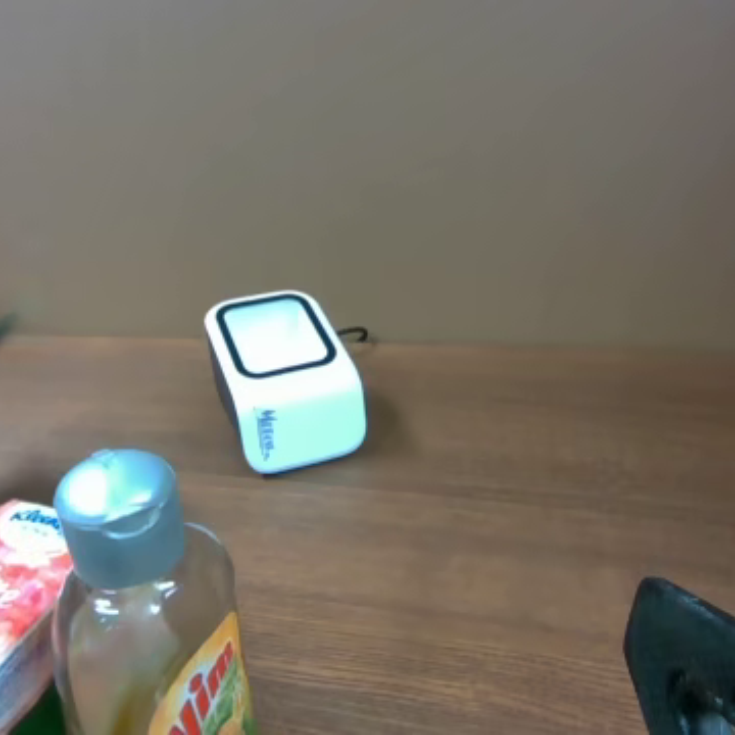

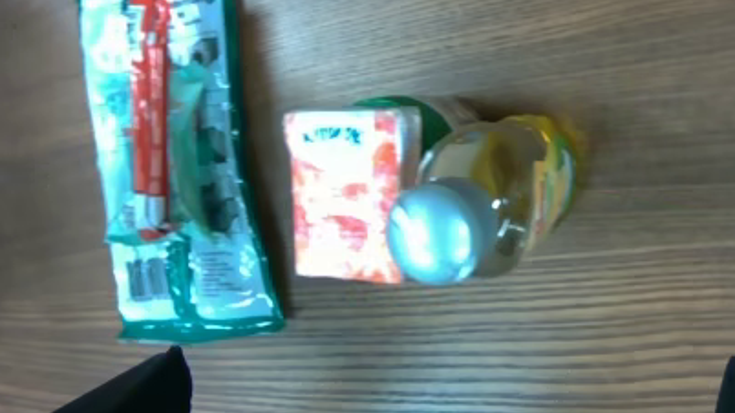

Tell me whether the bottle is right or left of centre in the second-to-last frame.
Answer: left
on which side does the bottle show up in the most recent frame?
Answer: right
